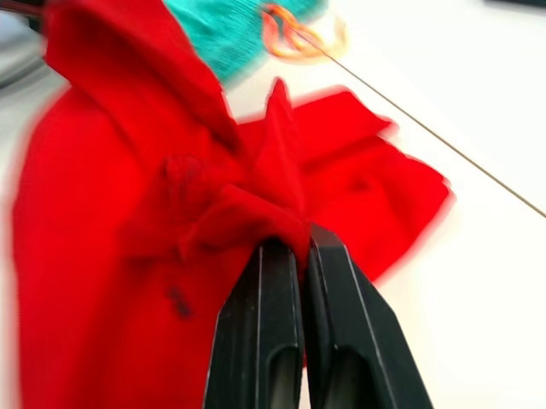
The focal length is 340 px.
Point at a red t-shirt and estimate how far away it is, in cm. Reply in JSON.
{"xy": [128, 256], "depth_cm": 16.1}
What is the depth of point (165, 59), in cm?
17.1
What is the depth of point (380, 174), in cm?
20.7
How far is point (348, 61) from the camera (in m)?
0.325
